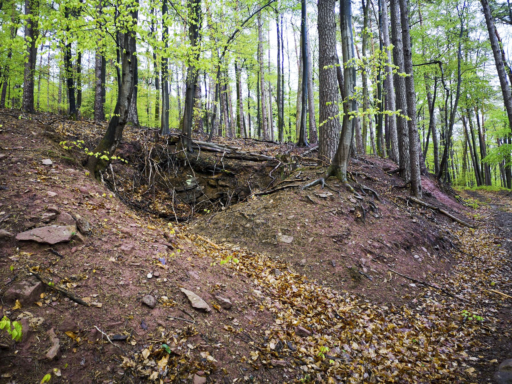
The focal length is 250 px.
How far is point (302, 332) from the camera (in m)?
3.564
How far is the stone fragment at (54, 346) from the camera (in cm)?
229.7
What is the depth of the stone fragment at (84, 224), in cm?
388.1
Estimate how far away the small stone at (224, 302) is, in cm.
355.7
